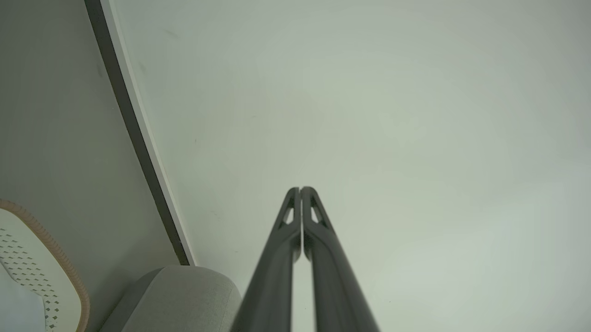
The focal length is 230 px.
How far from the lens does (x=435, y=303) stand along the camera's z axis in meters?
1.05

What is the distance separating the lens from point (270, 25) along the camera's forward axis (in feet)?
1.68

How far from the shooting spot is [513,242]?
2.720ft

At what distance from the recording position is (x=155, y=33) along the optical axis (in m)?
0.52

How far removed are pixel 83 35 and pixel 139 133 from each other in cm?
26.4

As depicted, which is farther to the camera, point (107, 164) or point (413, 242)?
point (413, 242)

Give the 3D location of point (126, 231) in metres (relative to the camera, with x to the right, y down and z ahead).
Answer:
(-0.512, 0.166, 0.660)

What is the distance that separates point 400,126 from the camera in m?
0.63

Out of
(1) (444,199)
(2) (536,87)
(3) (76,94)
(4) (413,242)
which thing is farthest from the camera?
(4) (413,242)

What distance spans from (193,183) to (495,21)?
3.058 ft

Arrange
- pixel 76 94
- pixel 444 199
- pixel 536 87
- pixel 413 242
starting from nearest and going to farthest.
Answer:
pixel 76 94 → pixel 536 87 → pixel 444 199 → pixel 413 242

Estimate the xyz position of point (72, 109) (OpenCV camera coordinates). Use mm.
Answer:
(-512, -156, 486)

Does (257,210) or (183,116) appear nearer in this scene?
(183,116)

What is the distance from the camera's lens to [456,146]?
0.65m

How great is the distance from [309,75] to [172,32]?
0.35 metres

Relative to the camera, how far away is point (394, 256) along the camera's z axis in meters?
0.89

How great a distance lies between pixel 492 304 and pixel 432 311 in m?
0.29

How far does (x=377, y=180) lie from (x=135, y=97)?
0.74 m

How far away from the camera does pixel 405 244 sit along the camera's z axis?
2.793 ft

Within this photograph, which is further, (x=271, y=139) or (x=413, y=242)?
(x=413, y=242)

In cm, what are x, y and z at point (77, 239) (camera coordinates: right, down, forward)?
(-51.9, 15.0, 50.5)

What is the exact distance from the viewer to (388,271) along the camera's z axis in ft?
3.07

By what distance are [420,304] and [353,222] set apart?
0.65 metres
